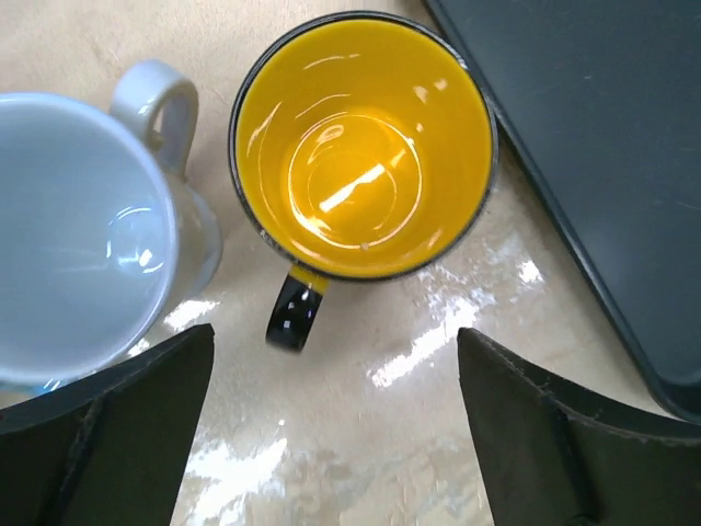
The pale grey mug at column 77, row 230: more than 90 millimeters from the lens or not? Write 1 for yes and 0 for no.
1
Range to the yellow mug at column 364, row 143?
Looks like 165 millimeters.
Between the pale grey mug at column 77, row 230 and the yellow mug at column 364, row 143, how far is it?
I'd say 125 millimeters.
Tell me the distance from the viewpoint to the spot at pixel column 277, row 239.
Depth: 139 millimeters.
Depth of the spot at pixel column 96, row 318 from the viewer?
About 164 millimeters from the camera.
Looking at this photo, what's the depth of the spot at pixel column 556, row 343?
Its depth is about 233 millimeters.
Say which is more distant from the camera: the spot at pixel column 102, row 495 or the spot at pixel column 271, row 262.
It's the spot at pixel column 271, row 262.
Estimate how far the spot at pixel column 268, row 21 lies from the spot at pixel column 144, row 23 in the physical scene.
Best guess: 63 millimeters.
